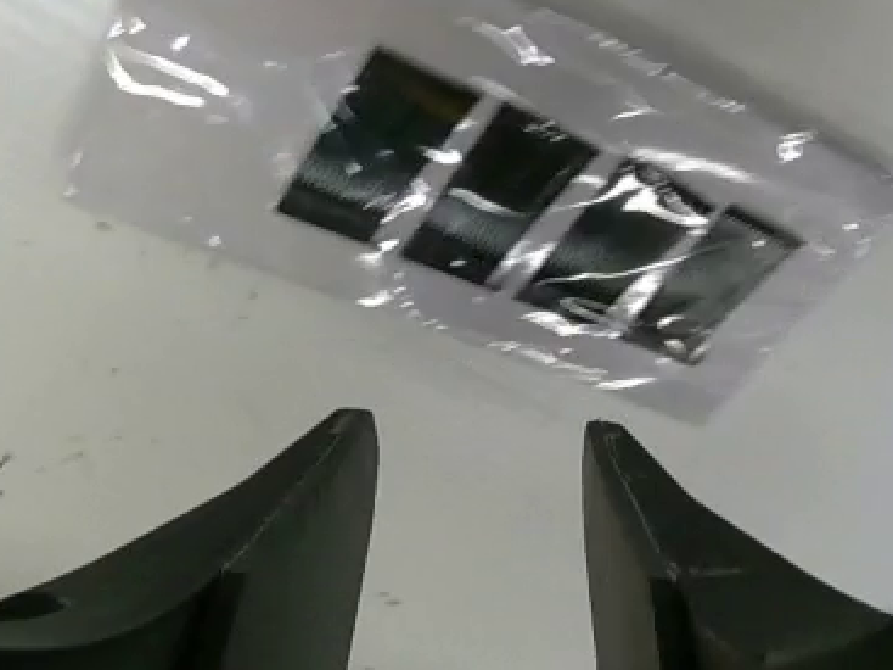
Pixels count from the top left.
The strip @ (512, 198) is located 76 mm from the end effector's fingertips.
